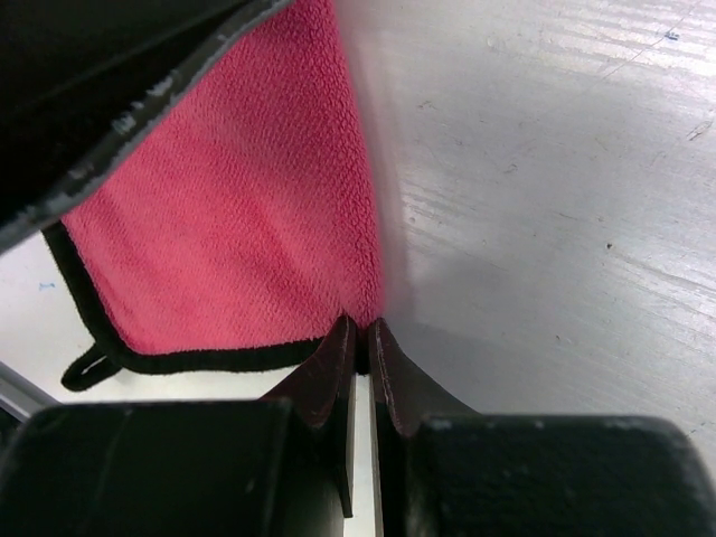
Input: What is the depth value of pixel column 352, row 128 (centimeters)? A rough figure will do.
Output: ~13 centimetres.
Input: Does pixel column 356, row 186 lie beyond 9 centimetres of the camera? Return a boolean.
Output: True
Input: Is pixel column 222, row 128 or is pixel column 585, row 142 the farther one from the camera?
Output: Pixel column 222, row 128.
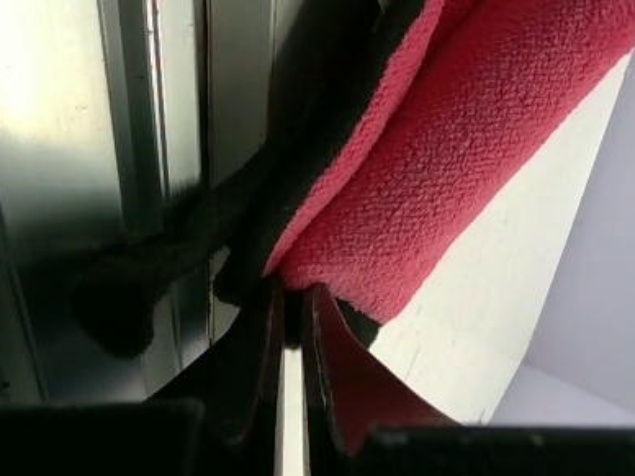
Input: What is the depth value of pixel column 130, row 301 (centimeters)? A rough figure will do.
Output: ~11 centimetres.
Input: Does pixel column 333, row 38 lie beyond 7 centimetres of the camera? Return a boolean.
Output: True
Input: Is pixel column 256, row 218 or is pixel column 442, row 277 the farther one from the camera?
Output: Pixel column 442, row 277.
